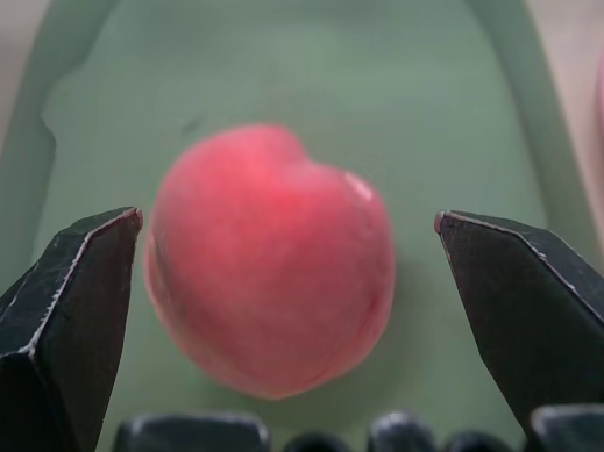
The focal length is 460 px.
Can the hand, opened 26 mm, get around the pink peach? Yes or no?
no
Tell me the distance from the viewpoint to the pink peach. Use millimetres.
94
